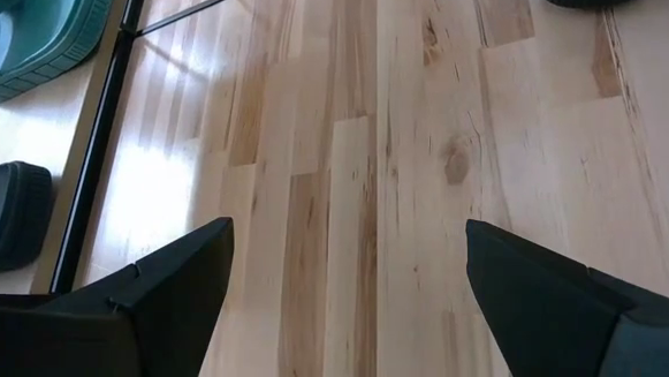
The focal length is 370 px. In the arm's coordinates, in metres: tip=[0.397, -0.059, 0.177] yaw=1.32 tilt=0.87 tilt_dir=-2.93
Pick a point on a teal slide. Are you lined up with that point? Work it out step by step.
Teal slide: at (15, 50)
Spot straight below the gripper: (465, 293)
Offset right in the image ≈ -0.367 m
Offset up in the image ≈ 0.235 m
Image right, in the arm's axes = (cos(yaw), sin(yaw)) = (cos(1.32), sin(1.32)) = (0.248, 0.969)
Image up, in the arm's axes = (-sin(yaw), cos(yaw)) = (-0.969, 0.248)
Move = offset right × image right + offset up × image up = -0.367 × (0.248, 0.969) + 0.235 × (-0.969, 0.248) = (-0.319, -0.297) m
Goal = tip + move = (0.397, -0.059) + (-0.319, -0.297) = (0.078, -0.356) m
Length of the move = √((-0.319)² + (-0.297)²) = 0.436 m
Lined up (within 0.02 m)? 0.436 ≥ 0.02, so no
